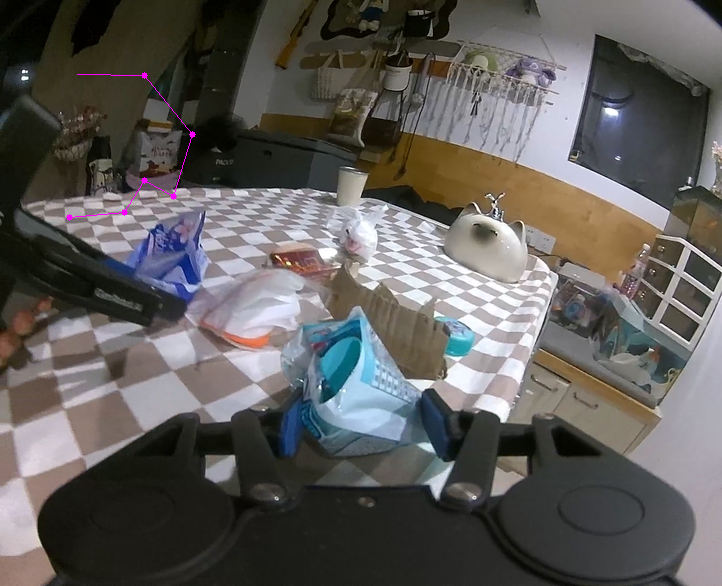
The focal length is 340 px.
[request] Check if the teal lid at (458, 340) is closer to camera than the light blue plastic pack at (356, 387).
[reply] No.
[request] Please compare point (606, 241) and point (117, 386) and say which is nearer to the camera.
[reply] Point (117, 386).
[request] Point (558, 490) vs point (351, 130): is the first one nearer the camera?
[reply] Yes.
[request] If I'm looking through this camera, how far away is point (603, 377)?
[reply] 34.4 inches.
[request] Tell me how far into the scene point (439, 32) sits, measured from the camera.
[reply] 53.1 inches.
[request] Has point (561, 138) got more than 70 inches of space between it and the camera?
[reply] No.
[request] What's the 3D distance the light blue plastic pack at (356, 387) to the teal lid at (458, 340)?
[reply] 8.2 inches.
